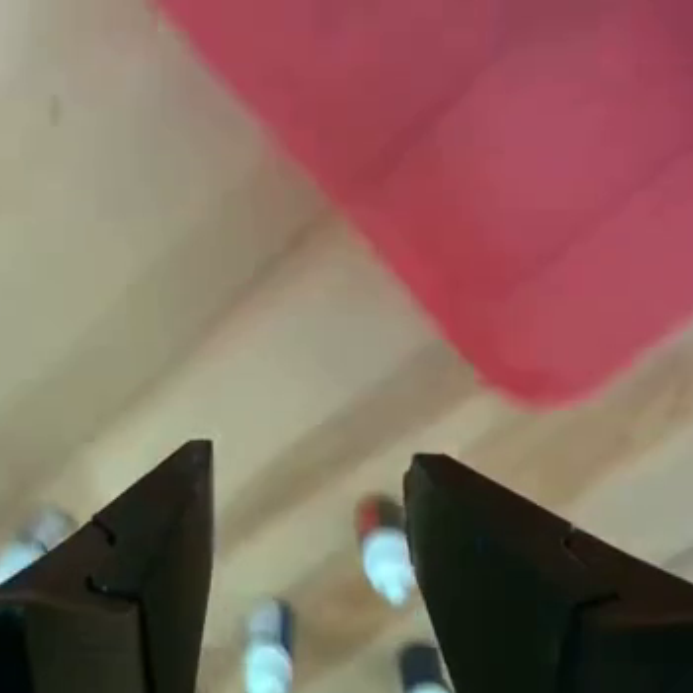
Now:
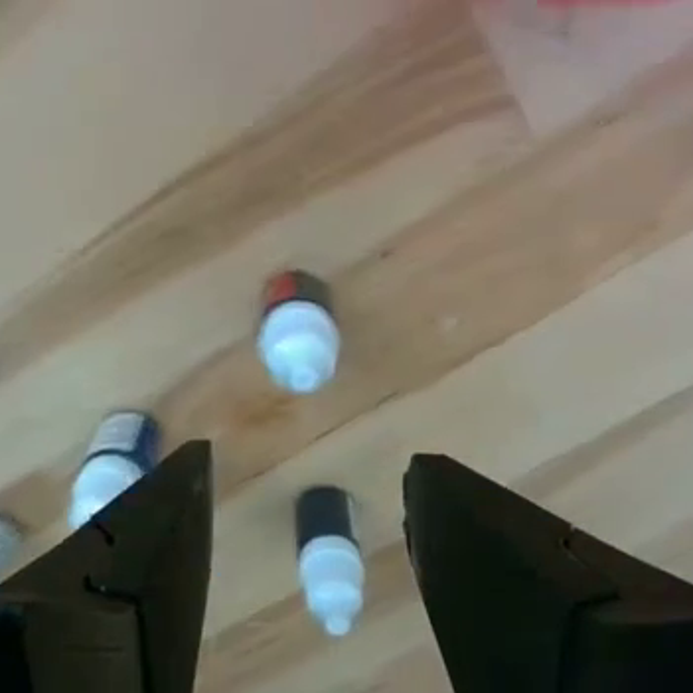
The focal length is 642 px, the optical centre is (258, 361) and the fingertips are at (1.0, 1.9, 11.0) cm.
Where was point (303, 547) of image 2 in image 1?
out of view
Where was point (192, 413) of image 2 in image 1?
[316, 601]
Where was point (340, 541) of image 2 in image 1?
[436, 687]
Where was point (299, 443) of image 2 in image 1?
[395, 615]
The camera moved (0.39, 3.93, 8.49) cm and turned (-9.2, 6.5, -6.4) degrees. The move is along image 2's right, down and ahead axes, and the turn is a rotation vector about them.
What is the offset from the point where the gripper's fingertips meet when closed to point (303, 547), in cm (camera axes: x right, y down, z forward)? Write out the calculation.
Same point in image 1: out of view, so can't triangulate
Estimated depth ≈ 18.3 cm
Right of the camera = (x - centre x) × depth / focal length = (303 - 258) × 18.3 / 642 = 1.3 cm
Down from the camera = (y - centre y) × depth / focal length = (547 - 361) × 18.3 / 642 = 5.3 cm
From the fingertips = (right, down, depth) - fingertips = (1.3, 5.3, 18.3) - (1.0, 1.9, 11.0) = (0.3, 3.4, 7.3) cm
Would the fingertips close on that exact spot? no
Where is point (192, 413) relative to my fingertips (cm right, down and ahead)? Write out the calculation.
Same point in image 1: (316, 601)
Lens distortion: small
Without the rotation = (316, 601) rotated by (9.2, -6.5, 6.4) degrees = (222, 490)
Parallax in y = 490 - 413 = 77 px
Pixels from centre = 490 - 361 = 129 px
Depth = (focal length × move down - pixels from centre × move ahead) / parallax = (642 × 3.93 - 129 × 8.49) / 77 = (2523.06 - 1095.21) / 77 = 1427.85 / 77 = 18.5 cm
Right of the camera = (x - centre x) × depth / focal length = (192 - 258) × 18.5 / 642 = -1.9 cm
Down from the camera = (y - centre y) × depth / focal length = (413 - 361) × 18.5 / 642 = 1.5 cm
From the fingertips = (right, down, depth) - fingertips = (-1.9, 1.5, 18.5) - (1.0, 1.9, 11.0) = (-2.9, -0.4, 7.5) cm
Would the fingertips close on that exact spot? no
